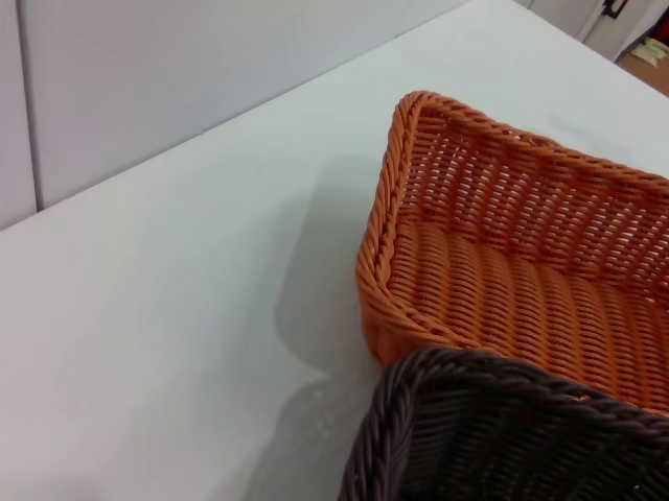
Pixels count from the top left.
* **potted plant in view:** No
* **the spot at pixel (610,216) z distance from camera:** 47 cm
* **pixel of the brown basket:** (492,428)
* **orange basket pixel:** (389,209)
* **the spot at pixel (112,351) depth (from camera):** 37 cm
